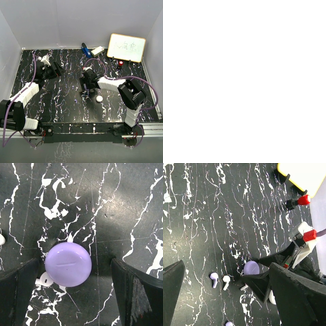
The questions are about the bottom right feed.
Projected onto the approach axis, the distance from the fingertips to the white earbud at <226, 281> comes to 6.6 centimetres.
